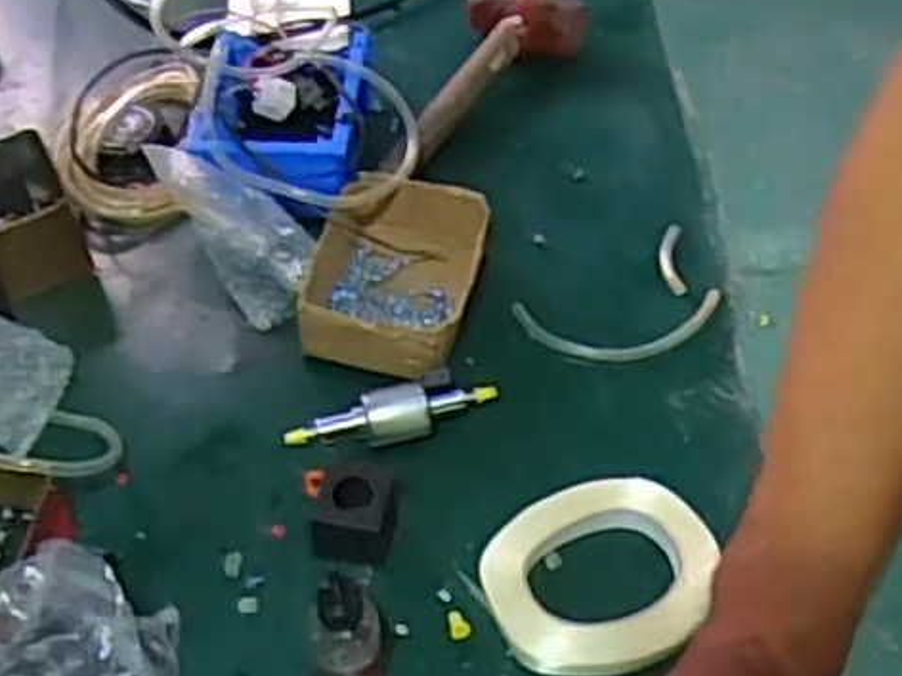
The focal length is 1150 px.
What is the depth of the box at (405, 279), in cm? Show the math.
Edge pixels: (421, 180), (362, 371)
Actual size ≈ 13.4 cm
Size in pixels = sqrt((421 - 362)^2 + (371 - 180)^2) = 200 px
Depth = focal length * actual size / size in pixels = 1150 * 13.4 / 200 = 77.0 cm
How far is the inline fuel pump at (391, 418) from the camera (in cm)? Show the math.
Edge pixels: (282, 440), (500, 392)
Actual size ≈ 13.8 cm
Size in pixels = sqrt((500 - 282)^2 + (440 - 392)^2) = 223 px
Depth = focal length * actual size / size in pixels = 1150 * 13.8 / 223 = 71.2 cm
